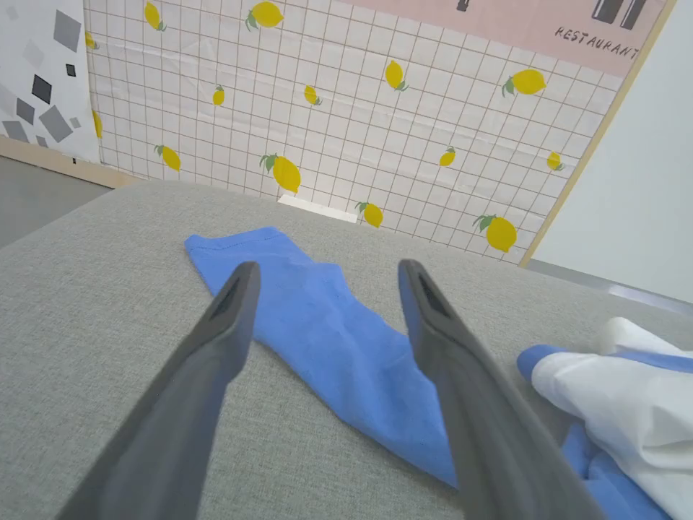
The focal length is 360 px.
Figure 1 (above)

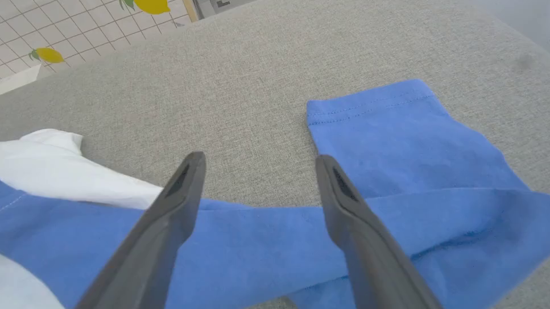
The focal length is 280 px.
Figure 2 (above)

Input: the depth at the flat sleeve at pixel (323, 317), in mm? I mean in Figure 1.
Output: 280 millimeters
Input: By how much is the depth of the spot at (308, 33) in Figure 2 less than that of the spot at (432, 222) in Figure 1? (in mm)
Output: 692 millimeters
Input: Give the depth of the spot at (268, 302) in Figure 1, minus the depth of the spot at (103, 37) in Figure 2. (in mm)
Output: -471 millimeters
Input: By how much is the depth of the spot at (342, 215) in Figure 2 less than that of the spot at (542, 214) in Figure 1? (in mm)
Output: 843 millimeters
